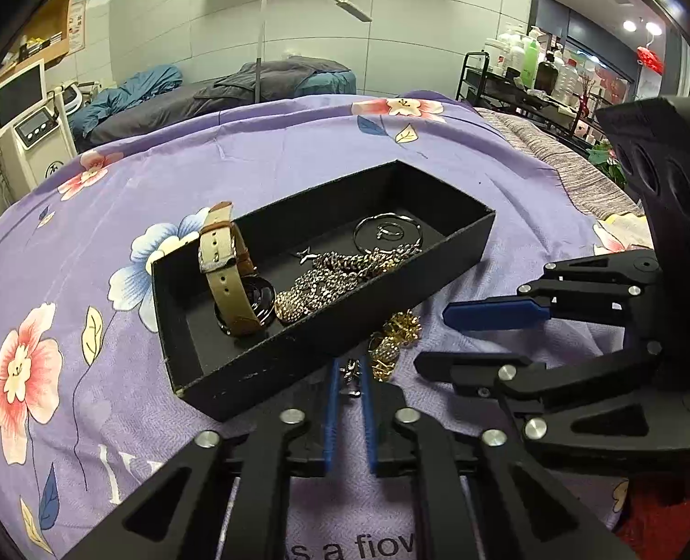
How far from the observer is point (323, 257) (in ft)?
0.608

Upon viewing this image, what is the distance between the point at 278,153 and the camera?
12.51 inches

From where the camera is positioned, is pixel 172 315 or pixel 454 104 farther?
pixel 454 104

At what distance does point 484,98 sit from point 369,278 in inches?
29.86

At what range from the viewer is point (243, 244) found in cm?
16.5

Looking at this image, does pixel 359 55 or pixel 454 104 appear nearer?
pixel 454 104

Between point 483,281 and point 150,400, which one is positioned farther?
point 483,281

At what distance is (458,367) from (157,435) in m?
0.149

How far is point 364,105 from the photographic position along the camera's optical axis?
383 millimetres

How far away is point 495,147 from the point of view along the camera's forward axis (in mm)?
316

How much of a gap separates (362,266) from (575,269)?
5.09 inches

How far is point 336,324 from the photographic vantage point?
120 mm

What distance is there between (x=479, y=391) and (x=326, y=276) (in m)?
0.114

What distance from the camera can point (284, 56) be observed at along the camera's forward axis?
1.100 metres

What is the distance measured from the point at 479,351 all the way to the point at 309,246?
0.431 feet

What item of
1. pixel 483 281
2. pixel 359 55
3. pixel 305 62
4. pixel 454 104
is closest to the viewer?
pixel 483 281

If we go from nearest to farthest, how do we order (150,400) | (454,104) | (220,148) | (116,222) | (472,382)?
(472,382), (150,400), (116,222), (220,148), (454,104)

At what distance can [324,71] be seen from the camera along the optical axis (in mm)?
795

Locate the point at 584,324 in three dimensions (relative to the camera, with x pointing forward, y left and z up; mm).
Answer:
(137, -164, -28)

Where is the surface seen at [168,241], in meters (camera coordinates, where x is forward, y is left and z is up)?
(0.217, 0.161, 0.037)

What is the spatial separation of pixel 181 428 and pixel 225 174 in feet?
0.907

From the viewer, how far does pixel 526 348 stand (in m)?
0.133

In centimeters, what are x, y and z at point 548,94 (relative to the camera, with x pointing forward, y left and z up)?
(53.8, -61.8, 58.4)
